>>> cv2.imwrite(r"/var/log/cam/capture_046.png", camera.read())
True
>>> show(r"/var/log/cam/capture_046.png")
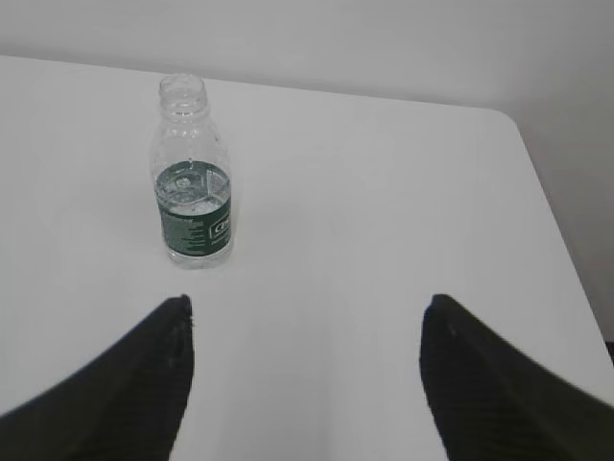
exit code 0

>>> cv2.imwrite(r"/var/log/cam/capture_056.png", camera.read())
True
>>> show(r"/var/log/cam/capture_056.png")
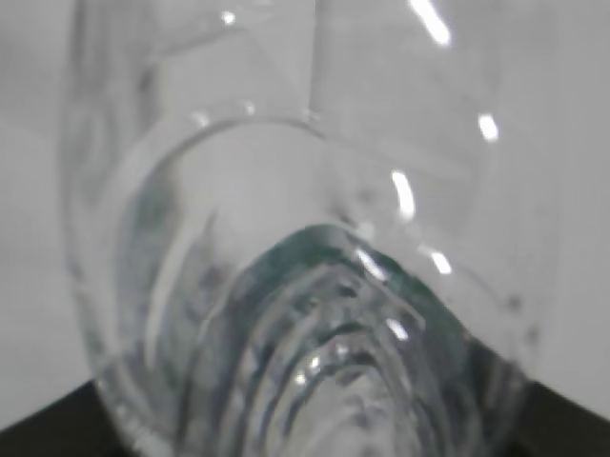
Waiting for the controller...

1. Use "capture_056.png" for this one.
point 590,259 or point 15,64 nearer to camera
Point 15,64
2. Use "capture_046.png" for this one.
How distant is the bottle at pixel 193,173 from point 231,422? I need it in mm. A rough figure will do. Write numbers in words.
One hundred seventy-nine millimetres
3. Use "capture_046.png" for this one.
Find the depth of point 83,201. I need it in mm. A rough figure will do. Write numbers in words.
Four hundred forty-seven millimetres
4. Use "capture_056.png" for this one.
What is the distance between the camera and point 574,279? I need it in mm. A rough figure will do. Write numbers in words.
Three hundred sixty-two millimetres
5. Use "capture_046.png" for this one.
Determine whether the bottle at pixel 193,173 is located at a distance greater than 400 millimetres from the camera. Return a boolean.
False
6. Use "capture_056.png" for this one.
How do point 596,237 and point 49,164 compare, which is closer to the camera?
Point 49,164
